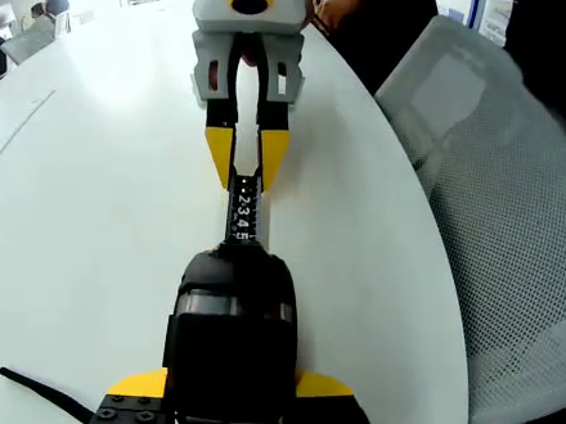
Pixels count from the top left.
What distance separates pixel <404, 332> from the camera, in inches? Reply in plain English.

Looking through the camera, pixel <404, 332> is about 6.7 inches away.

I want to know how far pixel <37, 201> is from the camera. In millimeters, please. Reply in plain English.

The distance from the camera to pixel <37, 201> is 197 millimeters.

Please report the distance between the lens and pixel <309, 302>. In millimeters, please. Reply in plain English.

From the lens, pixel <309, 302> is about 175 millimeters away.

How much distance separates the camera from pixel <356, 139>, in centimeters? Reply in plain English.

Pixel <356, 139> has a depth from the camera of 30.2 centimeters.

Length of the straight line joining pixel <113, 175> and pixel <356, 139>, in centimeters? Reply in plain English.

distance from pixel <113, 175> to pixel <356, 139> is roughly 26.3 centimeters

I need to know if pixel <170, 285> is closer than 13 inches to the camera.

Yes

